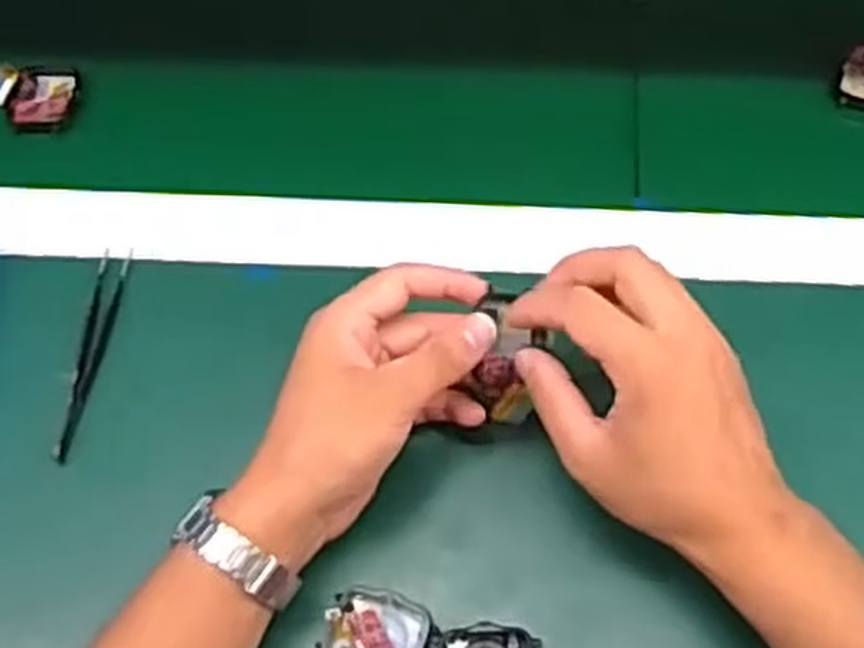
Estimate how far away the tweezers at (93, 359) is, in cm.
54.1
